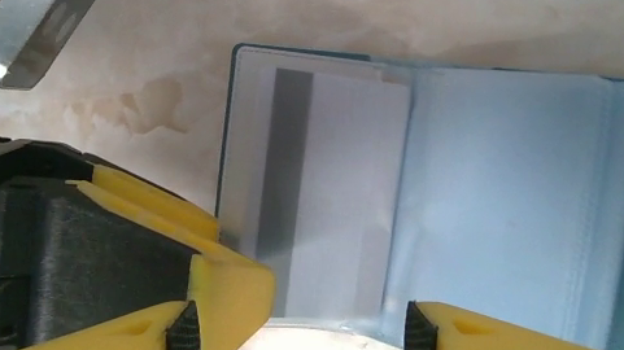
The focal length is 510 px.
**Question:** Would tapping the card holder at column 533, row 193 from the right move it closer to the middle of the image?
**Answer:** yes

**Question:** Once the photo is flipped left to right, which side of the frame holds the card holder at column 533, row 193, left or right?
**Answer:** left

